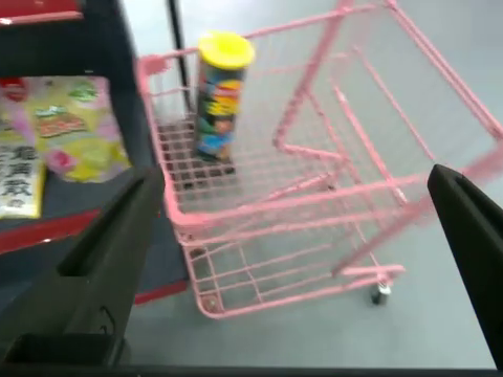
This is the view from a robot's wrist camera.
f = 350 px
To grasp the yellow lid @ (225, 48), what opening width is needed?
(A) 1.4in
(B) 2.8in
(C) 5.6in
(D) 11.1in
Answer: B
